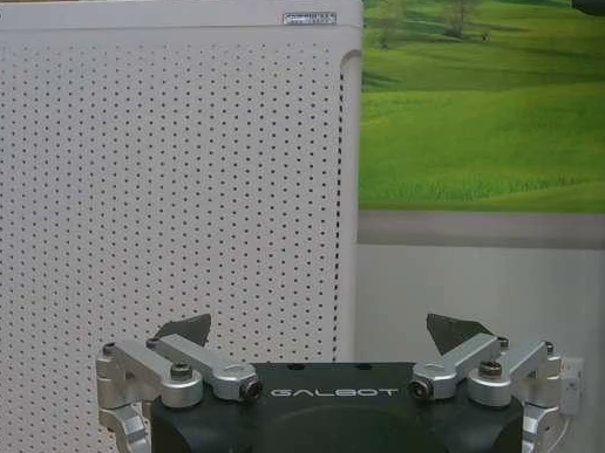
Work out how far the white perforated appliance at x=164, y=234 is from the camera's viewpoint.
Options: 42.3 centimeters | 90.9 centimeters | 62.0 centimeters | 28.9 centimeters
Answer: 62.0 centimeters
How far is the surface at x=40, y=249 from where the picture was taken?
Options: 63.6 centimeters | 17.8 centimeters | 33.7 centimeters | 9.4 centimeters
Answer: 63.6 centimeters
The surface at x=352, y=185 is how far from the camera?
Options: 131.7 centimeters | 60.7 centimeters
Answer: 60.7 centimeters
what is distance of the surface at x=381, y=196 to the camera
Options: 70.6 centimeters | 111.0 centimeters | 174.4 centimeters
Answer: 111.0 centimeters
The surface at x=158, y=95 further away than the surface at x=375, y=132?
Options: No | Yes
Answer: No
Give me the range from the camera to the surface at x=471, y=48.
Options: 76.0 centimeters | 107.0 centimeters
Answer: 107.0 centimeters
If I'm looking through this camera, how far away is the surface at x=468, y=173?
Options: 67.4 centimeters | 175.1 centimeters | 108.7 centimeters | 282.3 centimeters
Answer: 108.7 centimeters
